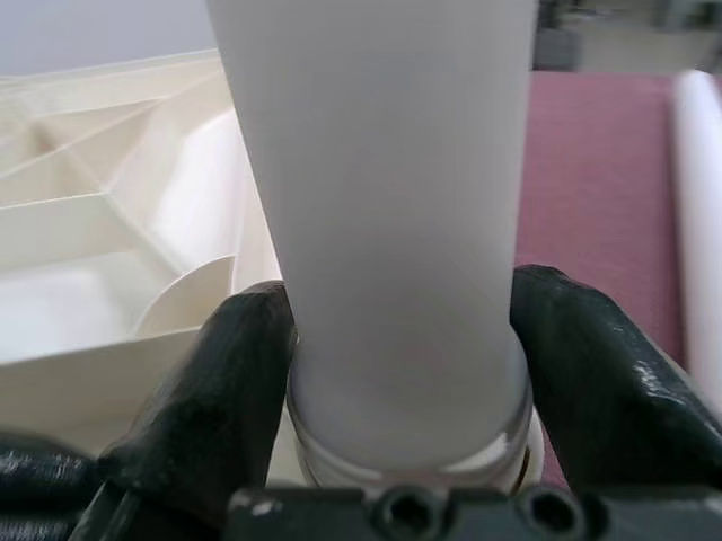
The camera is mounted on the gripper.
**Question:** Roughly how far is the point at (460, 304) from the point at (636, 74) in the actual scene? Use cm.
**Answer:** About 43.1 centimeters apart.

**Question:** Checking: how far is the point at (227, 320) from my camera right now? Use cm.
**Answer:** The depth is 7.7 centimeters.

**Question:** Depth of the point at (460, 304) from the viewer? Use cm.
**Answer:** Around 6.5 centimeters.

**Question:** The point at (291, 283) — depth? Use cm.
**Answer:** Around 7.0 centimeters.

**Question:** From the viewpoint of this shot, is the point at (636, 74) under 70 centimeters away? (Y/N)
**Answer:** Y.

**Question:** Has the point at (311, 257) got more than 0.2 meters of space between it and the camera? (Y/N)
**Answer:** N.

